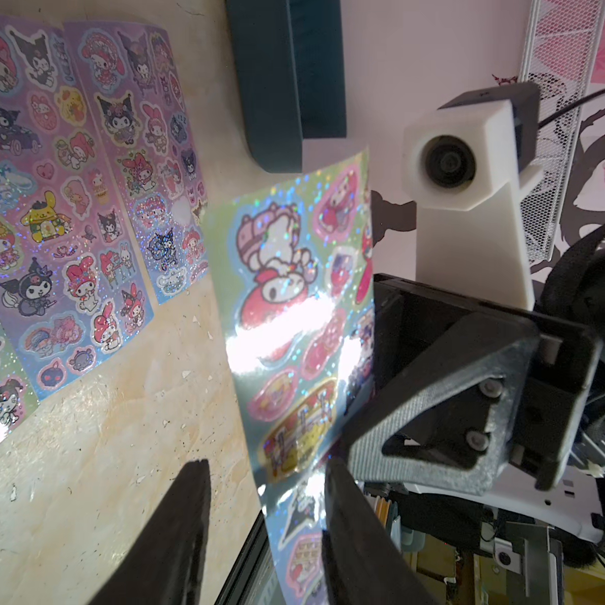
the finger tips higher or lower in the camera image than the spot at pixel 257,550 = higher
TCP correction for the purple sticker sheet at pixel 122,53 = 0.085 m to the left and 0.114 m up
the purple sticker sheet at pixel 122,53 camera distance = 0.210 m
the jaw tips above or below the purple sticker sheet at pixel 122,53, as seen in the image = below
